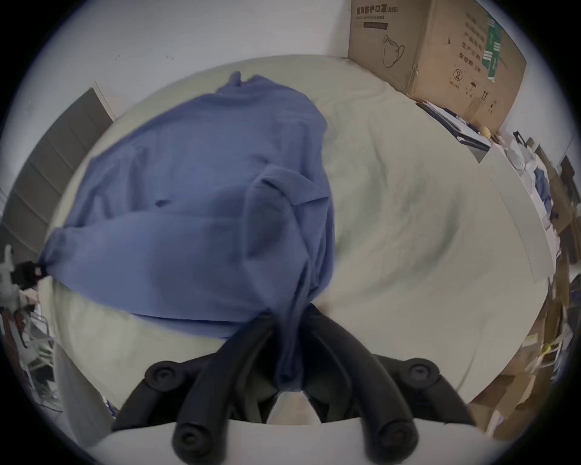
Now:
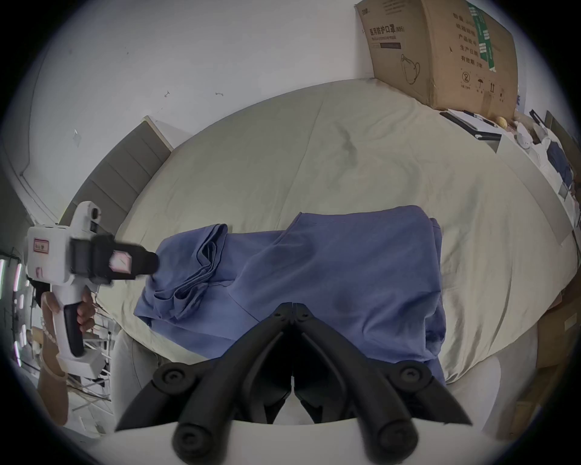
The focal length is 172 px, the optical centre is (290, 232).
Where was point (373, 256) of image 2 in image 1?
hidden
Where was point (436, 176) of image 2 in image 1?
[403, 180]
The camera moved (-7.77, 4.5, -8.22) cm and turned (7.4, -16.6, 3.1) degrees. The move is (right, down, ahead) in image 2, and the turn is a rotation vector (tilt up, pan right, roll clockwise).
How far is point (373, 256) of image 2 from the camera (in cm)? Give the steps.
Match in image 1: hidden, so can't triangulate
Estimated depth ≈ 16.4 cm
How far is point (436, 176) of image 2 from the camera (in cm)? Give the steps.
Match in image 1: (403, 180)
Lens distortion: too large to triangulate
Estimated depth ≈ 20.1 cm
